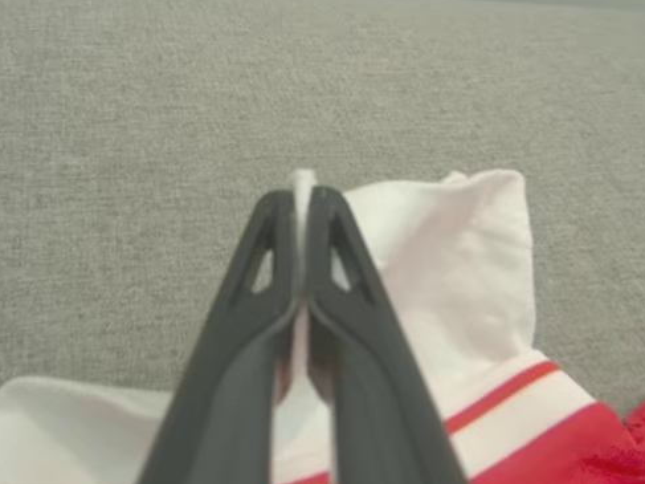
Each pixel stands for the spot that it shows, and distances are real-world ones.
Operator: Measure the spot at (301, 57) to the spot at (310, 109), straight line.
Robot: around 1.5 in
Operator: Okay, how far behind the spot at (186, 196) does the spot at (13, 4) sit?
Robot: around 2.1 in
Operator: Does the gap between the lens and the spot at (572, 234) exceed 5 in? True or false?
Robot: true
